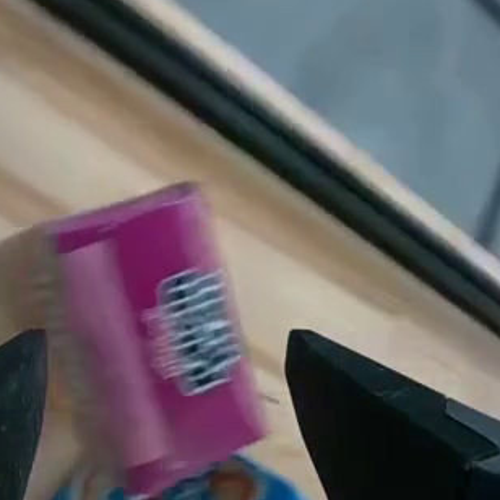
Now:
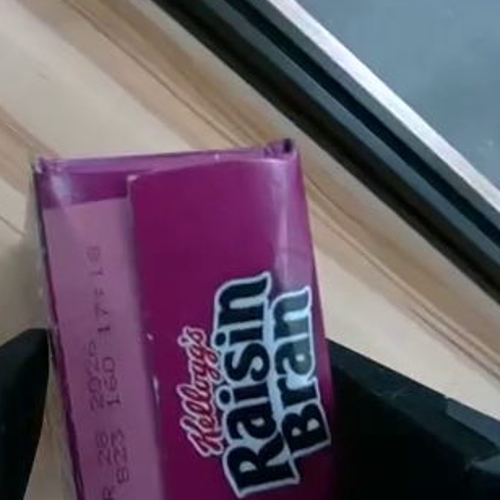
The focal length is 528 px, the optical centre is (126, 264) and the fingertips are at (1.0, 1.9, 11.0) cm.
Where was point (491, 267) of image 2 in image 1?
[375, 231]
